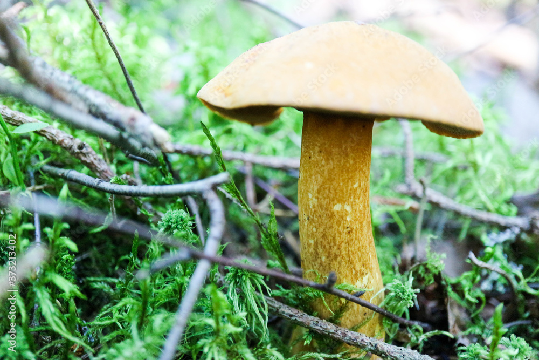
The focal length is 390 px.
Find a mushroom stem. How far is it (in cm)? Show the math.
Location: (339, 213)
Opposite edges: (328, 114), (352, 326)
Apparent span = sqrt((352 - 328)^2 + (326 - 114)^2) = 213 px
Physical span: about 6.9 cm
Depth = focal length * physical span / apparent span = 390 * 6.9 / 213 = 12.6 cm
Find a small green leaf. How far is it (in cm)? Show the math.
Location: (65, 285)
Opposite edges: (47, 273), (85, 298)
Apparent span = sqrt((85 - 47)^2 + (298 - 273)^2) = 45 px
Physical span: about 1.1 cm
Depth = focal length * physical span / apparent span = 390 * 1.1 / 45 = 9.5 cm
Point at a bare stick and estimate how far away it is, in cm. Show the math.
Location: (285, 278)
Opposite edges: (156, 263), (430, 325)
Apparent span = sqrt((430 - 156)^2 + (325 - 263)^2) = 281 px
Physical span: about 7.1 cm
Depth = focal length * physical span / apparent span = 390 * 7.1 / 281 = 9.9 cm
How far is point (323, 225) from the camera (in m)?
0.124
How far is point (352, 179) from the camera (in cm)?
12.2
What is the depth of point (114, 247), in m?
0.148
